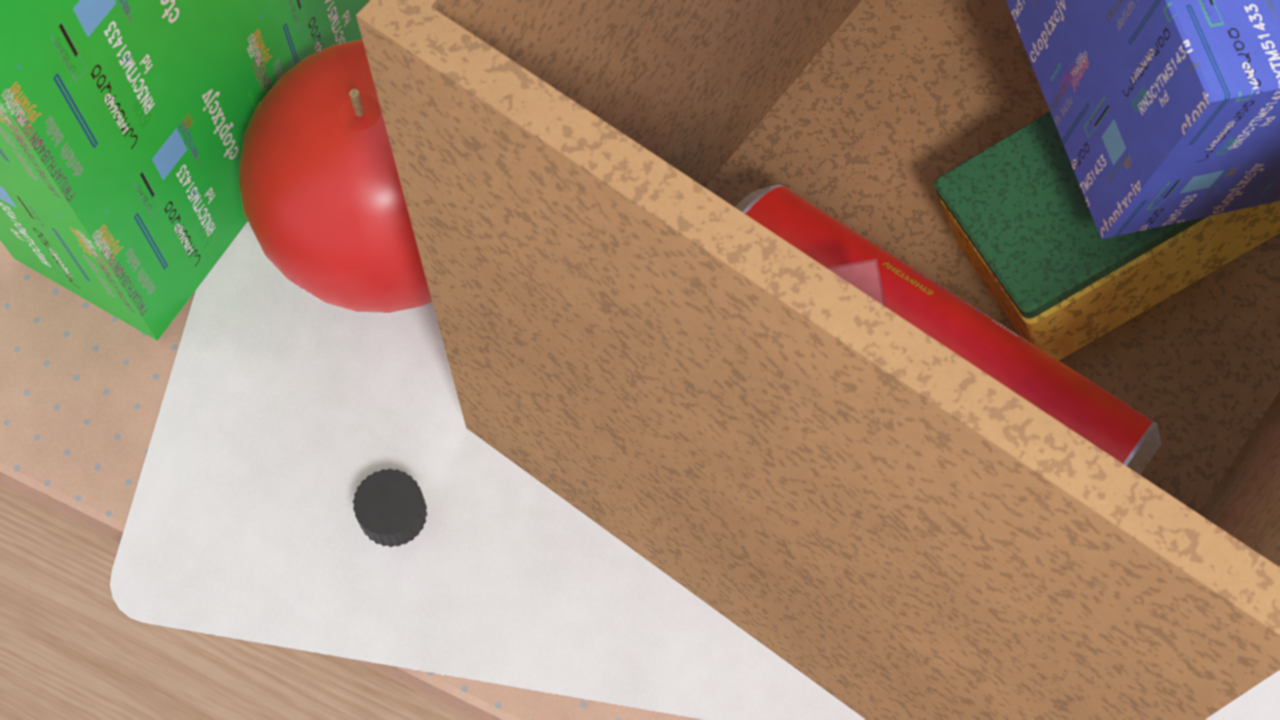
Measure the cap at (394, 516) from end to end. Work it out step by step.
Actual size ≈ 2.3 cm
Endpoints: (373, 472), (407, 542)
Size in the image = √((407 - 373)² + (542 - 472)²) = 78 px
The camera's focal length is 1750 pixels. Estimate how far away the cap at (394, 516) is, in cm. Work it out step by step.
Distance = focal length · actual size / size in the image = 1750 · 2.3 / 78 = 51.6 cm
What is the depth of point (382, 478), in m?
0.511
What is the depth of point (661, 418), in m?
0.399
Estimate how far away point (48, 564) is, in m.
1.495
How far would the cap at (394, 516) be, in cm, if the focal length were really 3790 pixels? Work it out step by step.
Distance = focal length · actual size / size in the image = 3790 · 2.3 / 78 = 111.8 cm
